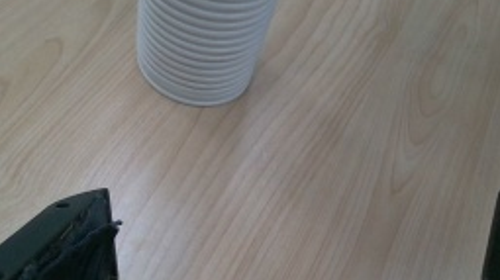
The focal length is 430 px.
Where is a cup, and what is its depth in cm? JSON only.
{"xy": [206, 6], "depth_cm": 19.7}
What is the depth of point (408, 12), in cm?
35.4
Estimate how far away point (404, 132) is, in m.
0.288
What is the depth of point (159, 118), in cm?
24.6
